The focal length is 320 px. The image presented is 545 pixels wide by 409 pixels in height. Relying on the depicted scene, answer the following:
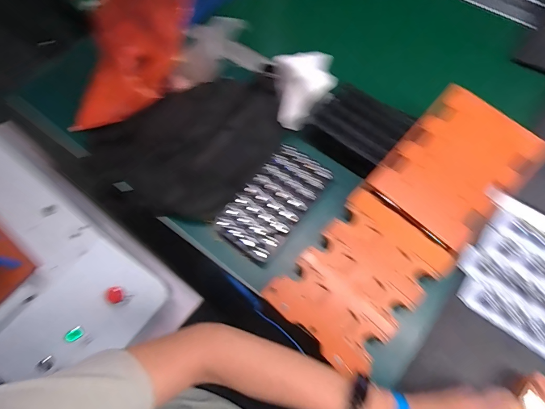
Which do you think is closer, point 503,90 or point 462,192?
point 462,192

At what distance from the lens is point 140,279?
592 mm

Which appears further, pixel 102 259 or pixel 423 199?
pixel 102 259

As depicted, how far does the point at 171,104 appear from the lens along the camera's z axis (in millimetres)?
569

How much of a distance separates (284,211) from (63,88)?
1.771 feet

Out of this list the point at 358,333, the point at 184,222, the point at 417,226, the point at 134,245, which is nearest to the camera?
the point at 358,333

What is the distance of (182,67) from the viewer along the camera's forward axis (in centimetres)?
58.6

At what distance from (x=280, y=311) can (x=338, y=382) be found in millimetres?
122

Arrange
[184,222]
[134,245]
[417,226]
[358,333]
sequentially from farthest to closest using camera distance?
[134,245]
[184,222]
[417,226]
[358,333]

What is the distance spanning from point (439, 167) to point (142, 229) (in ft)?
1.90

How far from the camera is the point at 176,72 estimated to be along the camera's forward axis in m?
0.59

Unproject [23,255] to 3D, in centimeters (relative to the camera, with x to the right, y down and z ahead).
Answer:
(-36.9, 7.5, 47.8)

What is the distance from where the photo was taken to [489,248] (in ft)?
1.61

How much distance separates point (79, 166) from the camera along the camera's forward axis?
1.972 ft

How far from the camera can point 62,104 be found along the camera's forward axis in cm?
68.6

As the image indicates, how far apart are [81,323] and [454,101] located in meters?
0.72

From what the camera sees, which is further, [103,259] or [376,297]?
[103,259]

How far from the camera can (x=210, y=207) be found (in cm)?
54.4

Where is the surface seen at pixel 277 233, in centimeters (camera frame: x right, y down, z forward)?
(0.8, 4.6, 51.1)

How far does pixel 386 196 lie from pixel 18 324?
24.08 inches

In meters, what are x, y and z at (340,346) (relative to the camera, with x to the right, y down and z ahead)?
(0.091, 0.191, 0.432)

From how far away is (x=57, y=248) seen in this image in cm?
54.8

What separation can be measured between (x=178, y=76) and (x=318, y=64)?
0.855ft
